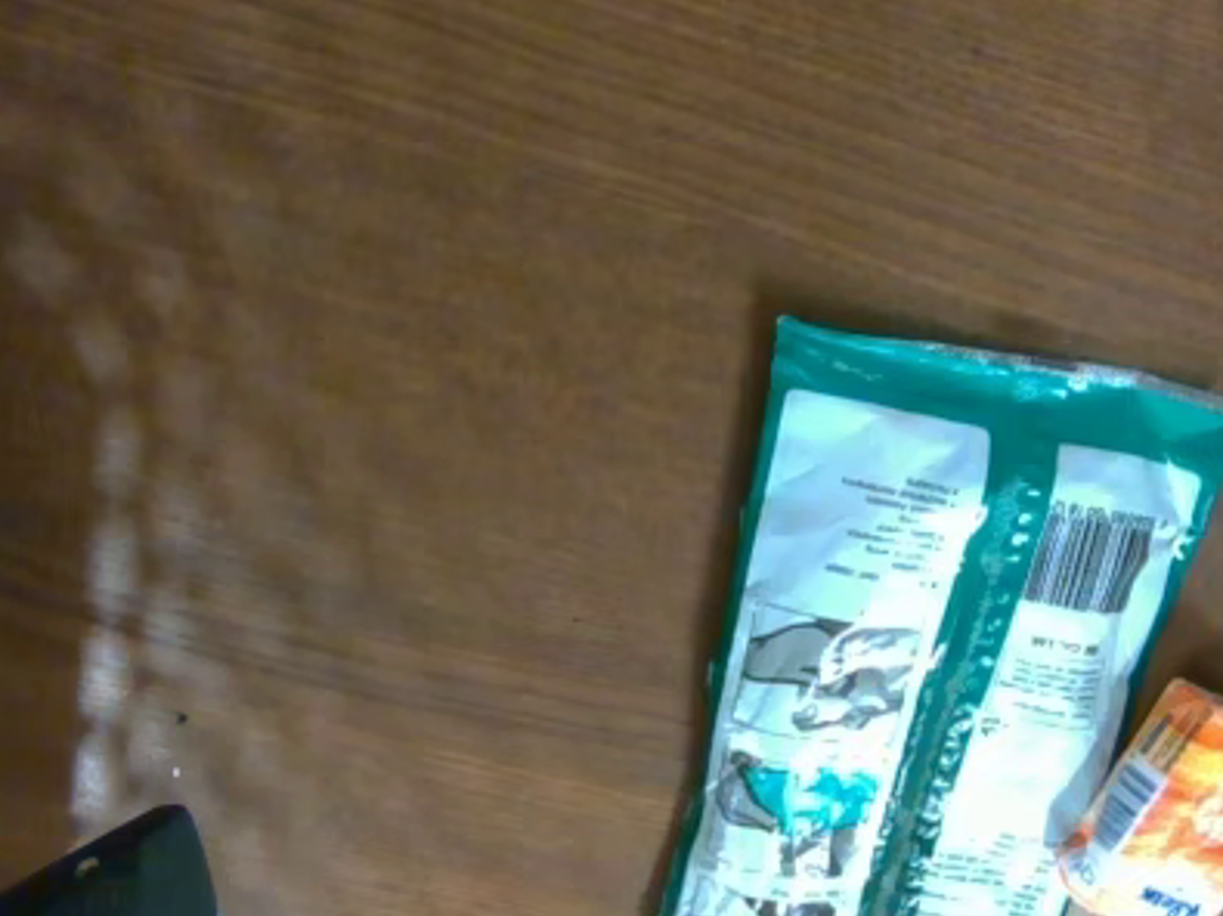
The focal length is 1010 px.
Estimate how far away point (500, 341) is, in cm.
28.5
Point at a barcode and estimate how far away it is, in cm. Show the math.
Pixel: (1097, 543)
Opposite edges: (1078, 608), (1102, 509)
Size in pixels = √((1102 − 1078)² + (608 − 509)²) = 102 px
True size ≈ 3.0 cm
Distance from the camera = focal length × true size / size in pixels = 1010 × 3.0 / 102 = 29.7 cm
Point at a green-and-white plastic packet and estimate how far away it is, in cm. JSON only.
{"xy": [986, 487], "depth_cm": 28.2}
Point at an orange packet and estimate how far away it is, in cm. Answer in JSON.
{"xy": [1193, 809], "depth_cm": 29.7}
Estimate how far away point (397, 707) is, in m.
0.311
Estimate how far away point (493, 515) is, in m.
0.297
